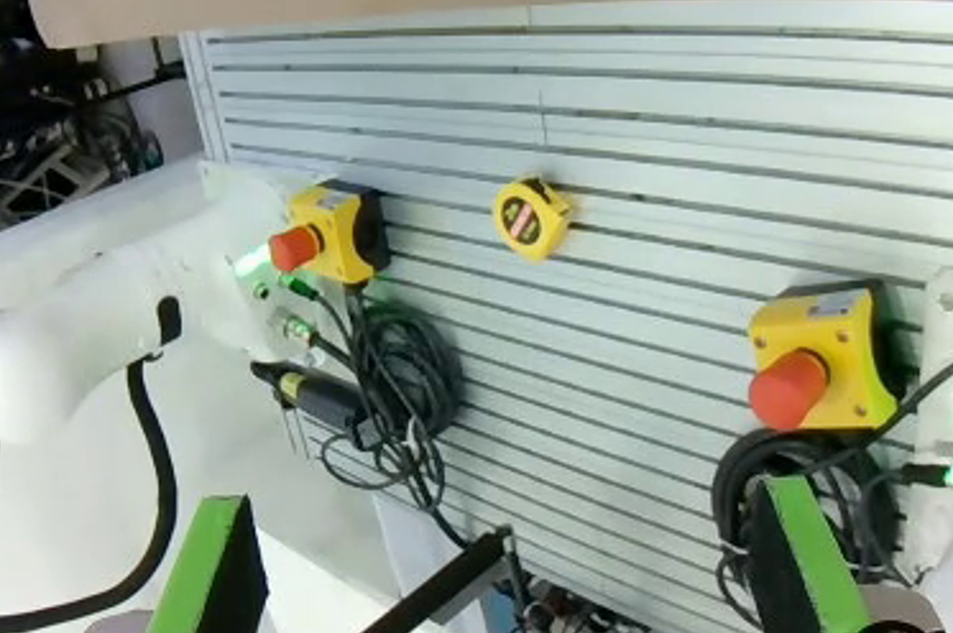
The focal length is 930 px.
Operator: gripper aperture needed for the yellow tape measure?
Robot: 6.2 centimetres
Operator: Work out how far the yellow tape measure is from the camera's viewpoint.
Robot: 71.1 centimetres
